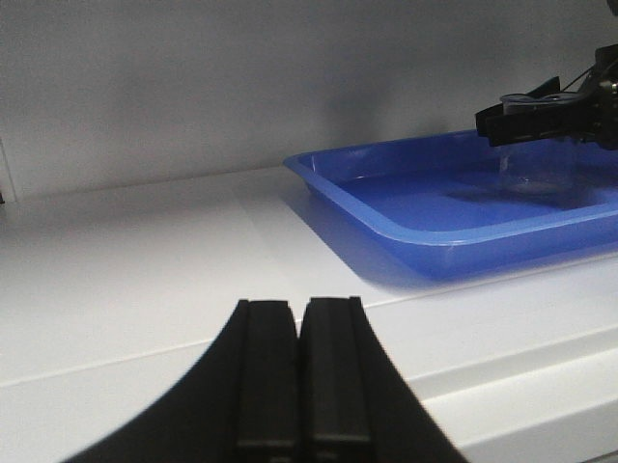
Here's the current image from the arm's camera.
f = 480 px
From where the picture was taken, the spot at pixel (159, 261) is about 33.2 cm away.
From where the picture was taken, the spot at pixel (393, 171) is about 48.0 cm away.
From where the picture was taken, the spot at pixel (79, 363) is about 22.3 cm away.
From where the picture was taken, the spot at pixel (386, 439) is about 6.8 cm away.
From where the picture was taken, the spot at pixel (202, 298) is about 27.2 cm away.
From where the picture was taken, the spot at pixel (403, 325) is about 22.8 cm away.
